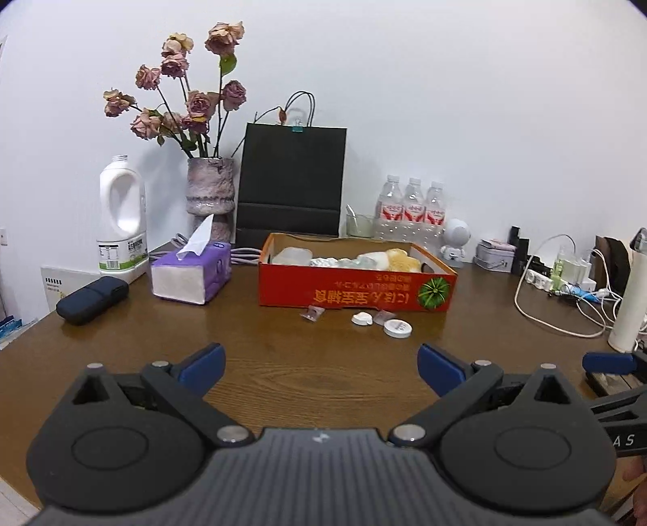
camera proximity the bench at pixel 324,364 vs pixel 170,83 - the bench at pixel 324,364
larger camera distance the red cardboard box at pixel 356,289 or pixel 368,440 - the red cardboard box at pixel 356,289
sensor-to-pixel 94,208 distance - 82.1 centimeters
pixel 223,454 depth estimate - 5.0 centimeters
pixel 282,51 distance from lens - 68.1 centimeters
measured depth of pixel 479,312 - 50.5 centimeters
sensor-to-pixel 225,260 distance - 52.7 centimeters
